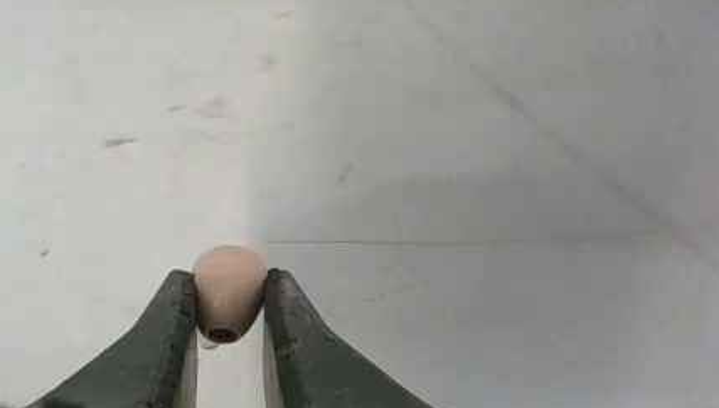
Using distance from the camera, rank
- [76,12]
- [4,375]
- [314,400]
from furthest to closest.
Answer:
[4,375], [76,12], [314,400]

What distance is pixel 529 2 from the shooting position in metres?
0.186

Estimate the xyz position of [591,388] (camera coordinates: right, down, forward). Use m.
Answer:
(0.069, 0.056, 0.236)

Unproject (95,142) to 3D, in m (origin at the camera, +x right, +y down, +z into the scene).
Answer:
(-0.065, -0.015, 0.172)

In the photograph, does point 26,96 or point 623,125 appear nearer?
point 26,96

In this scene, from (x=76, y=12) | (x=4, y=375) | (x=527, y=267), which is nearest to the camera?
(x=76, y=12)

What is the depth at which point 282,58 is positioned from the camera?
17.6cm

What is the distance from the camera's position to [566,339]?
22.7 cm

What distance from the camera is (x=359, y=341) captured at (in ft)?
0.692

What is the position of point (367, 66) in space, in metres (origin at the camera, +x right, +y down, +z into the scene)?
(0.001, -0.034, 0.182)

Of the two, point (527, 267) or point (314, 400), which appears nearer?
point (314, 400)

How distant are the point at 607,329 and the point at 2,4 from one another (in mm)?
189

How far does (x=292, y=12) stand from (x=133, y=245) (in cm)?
7.2

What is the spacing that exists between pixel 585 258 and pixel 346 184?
74 millimetres

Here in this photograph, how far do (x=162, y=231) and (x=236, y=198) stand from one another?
21 millimetres

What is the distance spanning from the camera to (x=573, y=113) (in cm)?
20.0

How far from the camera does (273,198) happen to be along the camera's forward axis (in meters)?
0.189

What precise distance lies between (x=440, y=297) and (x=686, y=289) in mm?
74

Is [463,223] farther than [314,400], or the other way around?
[463,223]

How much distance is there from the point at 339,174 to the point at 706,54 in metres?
0.099

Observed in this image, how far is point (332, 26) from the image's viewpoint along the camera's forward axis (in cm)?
17.6

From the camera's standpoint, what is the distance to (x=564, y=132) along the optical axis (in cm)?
20.1

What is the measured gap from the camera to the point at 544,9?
0.615ft
